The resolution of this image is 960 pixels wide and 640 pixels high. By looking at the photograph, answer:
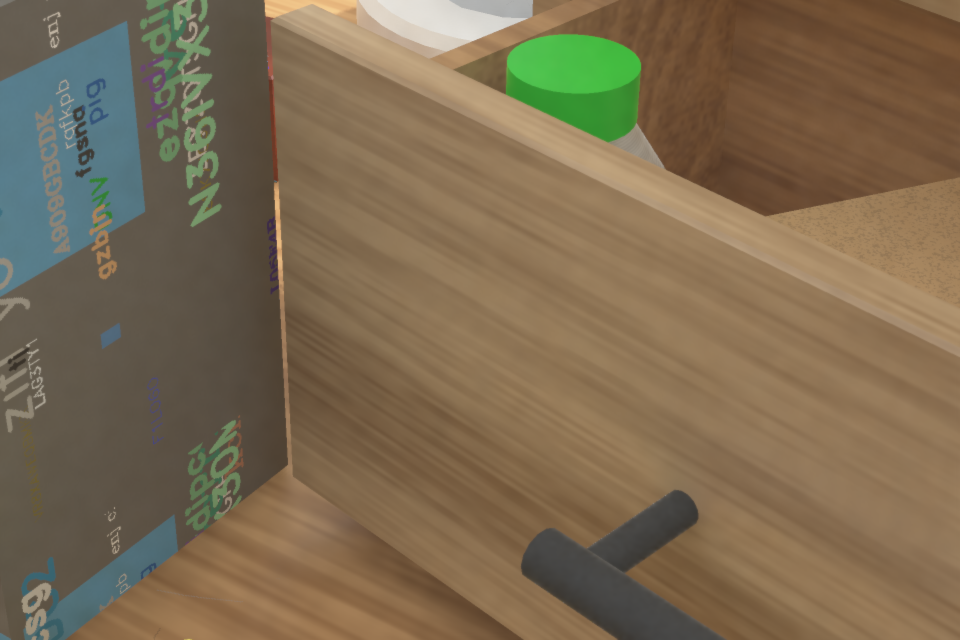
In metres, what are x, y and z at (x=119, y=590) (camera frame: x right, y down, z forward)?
(-0.088, 0.066, 0.450)

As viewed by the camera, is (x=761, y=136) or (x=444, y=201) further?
(x=761, y=136)

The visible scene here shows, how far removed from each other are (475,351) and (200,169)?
0.081 meters

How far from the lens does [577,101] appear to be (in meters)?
0.400

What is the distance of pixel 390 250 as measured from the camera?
399 mm

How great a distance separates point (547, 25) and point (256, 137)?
78mm

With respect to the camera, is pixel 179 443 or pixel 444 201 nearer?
pixel 444 201

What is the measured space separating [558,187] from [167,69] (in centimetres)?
10.1

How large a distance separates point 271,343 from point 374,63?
0.367ft

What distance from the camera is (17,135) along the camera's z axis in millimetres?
369

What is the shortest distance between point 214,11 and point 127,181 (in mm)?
43

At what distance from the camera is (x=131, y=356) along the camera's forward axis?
42.4cm

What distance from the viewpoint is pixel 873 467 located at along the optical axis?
320 millimetres

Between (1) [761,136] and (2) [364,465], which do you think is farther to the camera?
(1) [761,136]

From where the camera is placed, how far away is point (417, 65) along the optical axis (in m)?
0.379

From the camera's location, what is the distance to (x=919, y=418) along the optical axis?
0.308 m

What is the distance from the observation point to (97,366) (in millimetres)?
415

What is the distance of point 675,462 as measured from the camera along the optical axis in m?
0.358

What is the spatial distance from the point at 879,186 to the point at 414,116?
0.559 feet

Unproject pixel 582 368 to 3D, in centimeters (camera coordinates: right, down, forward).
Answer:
(2.0, 1.0, 36.8)

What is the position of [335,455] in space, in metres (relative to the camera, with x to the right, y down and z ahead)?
(-0.035, 0.033, 0.450)

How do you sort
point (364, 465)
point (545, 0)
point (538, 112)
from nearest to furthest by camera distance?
point (538, 112)
point (364, 465)
point (545, 0)

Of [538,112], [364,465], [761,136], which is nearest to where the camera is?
[538,112]
